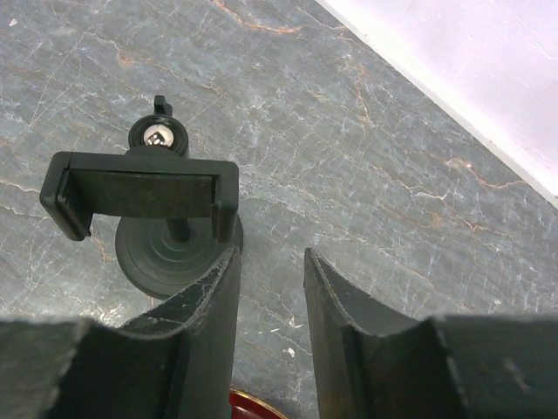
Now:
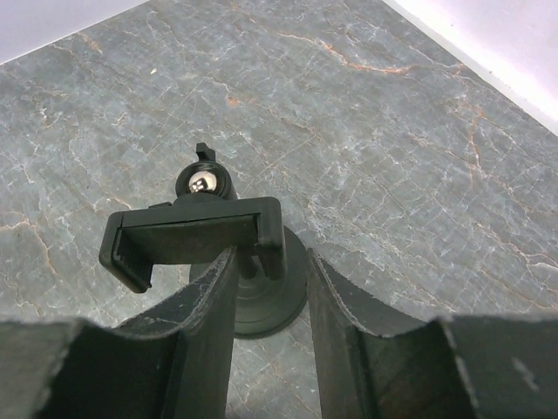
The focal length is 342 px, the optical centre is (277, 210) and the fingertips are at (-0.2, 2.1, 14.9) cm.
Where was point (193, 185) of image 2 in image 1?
[149, 138]
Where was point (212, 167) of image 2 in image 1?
[170, 122]
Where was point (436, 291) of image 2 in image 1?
[349, 227]
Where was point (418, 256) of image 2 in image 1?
[331, 199]
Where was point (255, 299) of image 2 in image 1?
[190, 262]
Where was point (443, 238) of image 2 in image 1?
[348, 182]
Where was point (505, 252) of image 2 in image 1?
[395, 187]
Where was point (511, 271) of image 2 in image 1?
[401, 201]
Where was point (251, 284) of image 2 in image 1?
[186, 247]
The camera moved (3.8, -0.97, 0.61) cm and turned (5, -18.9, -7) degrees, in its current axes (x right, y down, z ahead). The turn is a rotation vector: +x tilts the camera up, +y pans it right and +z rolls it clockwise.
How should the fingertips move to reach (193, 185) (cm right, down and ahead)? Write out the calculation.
Match in image 1: (149, 138)
Lens distortion: small
Without the rotation = (149, 138) rotated by (-5, 18.9, 7) degrees = (275, 165)
Parallax in x = 275 - 193 = 82 px
Pixels from centre = 275 - 277 = -2 px
Depth = (focal length * move right - pixels from centre * move ahead) / parallax = (342 * 3.8 - (-2) * 0.61) / 82 = (1299.6 - (-1.22)) / 82 = 1300.82 / 82 = 15.9 cm
Right of the camera = (x - centre x) * depth / focal length = (193 - 277) * 15.9 / 342 = -3.9 cm
Down from the camera = (y - centre y) * depth / focal length = (185 - 210) * 15.9 / 342 = -1.2 cm
From the fingertips = (right, down, depth) - fingertips = (-3.9, -1.2, 15.9) - (-0.2, 2.1, 14.9) = (-3.7, -3.3, 1.0) cm
If I closed now, would that point be between the fingertips? no
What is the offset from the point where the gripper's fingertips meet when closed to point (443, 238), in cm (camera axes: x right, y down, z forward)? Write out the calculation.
Match in image 1: (348, 182)
Lens distortion: small
Without the rotation = (348, 182) rotated by (-5, 18.9, 7) degrees = (480, 228)
Parallax in x = 480 - 443 = 37 px
Pixels from centre = 480 - 277 = 203 px
Depth = (focal length * move right - pixels from centre * move ahead) / parallax = (342 * 3.8 - 203 * 0.61) / 37 = (1299.6 - 123.83) / 37 = 1175.77 / 37 = 31.8 cm
Right of the camera = (x - centre x) * depth / focal length = (443 - 277) * 31.8 / 342 = 15.4 cm
Down from the camera = (y - centre y) * depth / focal length = (238 - 210) * 31.8 / 342 = 2.6 cm
From the fingertips = (right, down, depth) - fingertips = (15.4, 2.6, 31.8) - (-0.2, 2.1, 14.9) = (15.6, 0.5, 16.9) cm
If I closed now, would that point be between the fingertips? no
